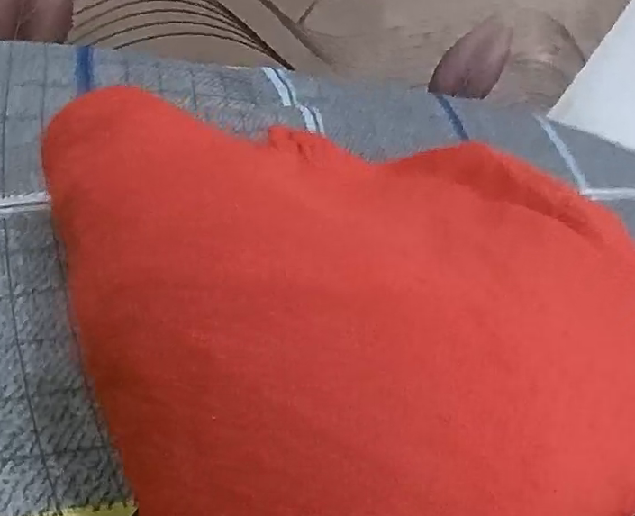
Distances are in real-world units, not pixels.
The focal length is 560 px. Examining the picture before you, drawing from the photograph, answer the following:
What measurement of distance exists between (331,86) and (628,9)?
256 millimetres

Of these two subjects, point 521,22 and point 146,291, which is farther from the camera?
point 521,22

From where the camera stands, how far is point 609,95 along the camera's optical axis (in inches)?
16.82

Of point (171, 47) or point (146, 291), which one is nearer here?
point (146, 291)

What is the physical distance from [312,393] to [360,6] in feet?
0.840

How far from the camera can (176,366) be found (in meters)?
0.091

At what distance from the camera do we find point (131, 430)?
0.092 m

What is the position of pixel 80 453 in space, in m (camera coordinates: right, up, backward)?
(-0.057, -0.043, -0.117)

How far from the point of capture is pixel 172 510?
0.275 ft

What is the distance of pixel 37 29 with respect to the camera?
228mm

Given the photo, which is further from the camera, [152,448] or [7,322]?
[7,322]

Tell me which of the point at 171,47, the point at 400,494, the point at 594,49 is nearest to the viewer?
the point at 400,494

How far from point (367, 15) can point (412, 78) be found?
6.7 cm

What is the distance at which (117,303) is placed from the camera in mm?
101

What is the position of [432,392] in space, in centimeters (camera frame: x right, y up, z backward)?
(2.0, -2.4, -9.5)

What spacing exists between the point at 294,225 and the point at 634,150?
510 millimetres

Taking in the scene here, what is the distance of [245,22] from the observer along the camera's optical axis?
271 mm

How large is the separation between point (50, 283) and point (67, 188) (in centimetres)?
3.8

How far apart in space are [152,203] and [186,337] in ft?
0.114

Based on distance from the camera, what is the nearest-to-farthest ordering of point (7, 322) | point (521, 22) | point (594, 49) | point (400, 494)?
point (400, 494) → point (7, 322) → point (521, 22) → point (594, 49)

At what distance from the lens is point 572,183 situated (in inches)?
13.57

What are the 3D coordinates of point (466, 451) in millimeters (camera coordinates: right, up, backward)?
(25, -33, -88)

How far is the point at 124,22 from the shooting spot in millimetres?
246
